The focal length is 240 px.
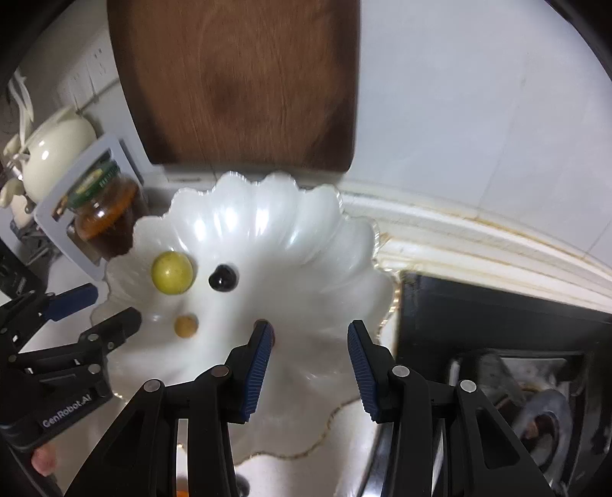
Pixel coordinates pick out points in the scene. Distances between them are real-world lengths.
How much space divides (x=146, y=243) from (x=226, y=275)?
0.373 ft

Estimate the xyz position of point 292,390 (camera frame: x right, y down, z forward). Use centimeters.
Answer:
(-1.4, 10.5, 17.4)

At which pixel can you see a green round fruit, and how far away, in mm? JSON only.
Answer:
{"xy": [172, 272], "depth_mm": 212}

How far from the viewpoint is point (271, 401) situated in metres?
0.17

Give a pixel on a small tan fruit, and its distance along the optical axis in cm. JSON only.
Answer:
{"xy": [185, 325], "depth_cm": 20.7}

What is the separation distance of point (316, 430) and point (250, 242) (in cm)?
21.2

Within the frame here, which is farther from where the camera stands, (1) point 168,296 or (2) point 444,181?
(1) point 168,296

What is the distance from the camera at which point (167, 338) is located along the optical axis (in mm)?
206

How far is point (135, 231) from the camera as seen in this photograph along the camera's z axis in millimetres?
218

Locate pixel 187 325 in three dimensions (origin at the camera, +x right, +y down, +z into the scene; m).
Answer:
(-0.121, 0.063, 0.208)

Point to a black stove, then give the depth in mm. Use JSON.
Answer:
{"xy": [497, 344], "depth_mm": 182}

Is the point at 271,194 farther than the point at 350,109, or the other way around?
the point at 271,194

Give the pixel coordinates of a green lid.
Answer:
[93,185]

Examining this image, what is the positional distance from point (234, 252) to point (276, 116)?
15.9 centimetres

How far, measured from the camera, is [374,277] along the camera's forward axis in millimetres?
185

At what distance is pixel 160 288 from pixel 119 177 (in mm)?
143

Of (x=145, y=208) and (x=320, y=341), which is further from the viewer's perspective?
(x=145, y=208)

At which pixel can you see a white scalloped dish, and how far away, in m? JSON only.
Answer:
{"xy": [275, 213], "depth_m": 0.266}

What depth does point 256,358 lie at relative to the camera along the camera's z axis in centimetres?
8.9

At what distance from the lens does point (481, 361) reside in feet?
0.44

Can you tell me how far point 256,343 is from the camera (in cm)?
9.7

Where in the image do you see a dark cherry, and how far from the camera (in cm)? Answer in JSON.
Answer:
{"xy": [223, 278], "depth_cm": 22.4}

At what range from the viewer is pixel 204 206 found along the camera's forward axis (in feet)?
0.84
